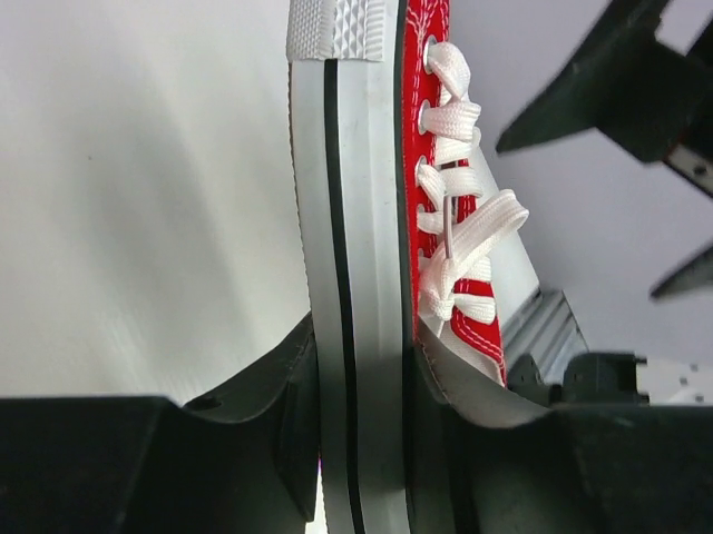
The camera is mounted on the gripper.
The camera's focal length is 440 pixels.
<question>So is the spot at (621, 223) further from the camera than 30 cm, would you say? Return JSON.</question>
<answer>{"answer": true}</answer>
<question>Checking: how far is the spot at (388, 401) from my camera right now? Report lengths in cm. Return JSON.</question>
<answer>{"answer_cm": 10.4}</answer>
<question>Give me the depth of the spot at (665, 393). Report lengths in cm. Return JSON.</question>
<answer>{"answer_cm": 39.2}</answer>
